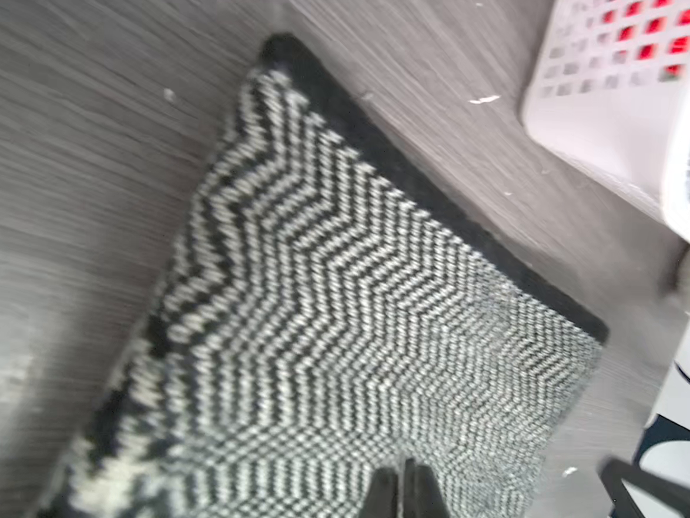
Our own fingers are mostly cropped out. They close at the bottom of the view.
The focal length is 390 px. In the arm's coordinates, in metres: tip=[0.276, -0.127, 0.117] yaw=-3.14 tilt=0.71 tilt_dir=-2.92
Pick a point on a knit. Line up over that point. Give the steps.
Knit: at (310, 307)
Going straight down, the gripper lands at: (247, 343)
Error right in the picture ≈ 0.029 m
Error up in the picture ≈ 0.007 m
Picture right, in the arm's axes = (cos(yaw), sin(yaw)) = (cos(-3.14), sin(-3.14)) = (-1.000, -0.002)
Picture up, in the arm's axes = (-sin(yaw), cos(yaw)) = (0.002, -1.000)
Move = error right × picture right + error up × picture up = 0.029 × (-1.000, -0.002) + 0.007 × (0.002, -1.000) = (-0.029, -0.007) m
Target = tip + move = (0.276, -0.127) + (-0.029, -0.007) = (0.247, -0.134) m
Length of the move = √((-0.029)² + (-0.007)²) = 0.030 m
Already lined up (within 0.02 m)? 0.030 ≥ 0.02, so no
